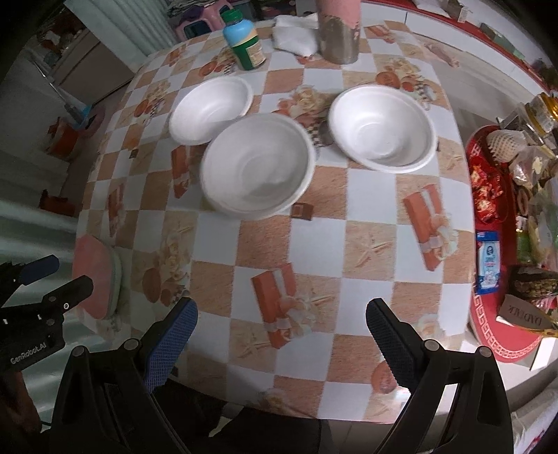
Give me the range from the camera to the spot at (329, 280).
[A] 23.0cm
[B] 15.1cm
A
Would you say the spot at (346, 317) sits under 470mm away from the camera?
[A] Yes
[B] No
A
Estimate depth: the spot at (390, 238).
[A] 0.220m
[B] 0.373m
A
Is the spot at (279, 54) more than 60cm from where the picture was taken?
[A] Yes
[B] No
B
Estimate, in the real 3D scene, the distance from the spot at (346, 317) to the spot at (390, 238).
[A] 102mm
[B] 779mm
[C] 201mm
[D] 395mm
A
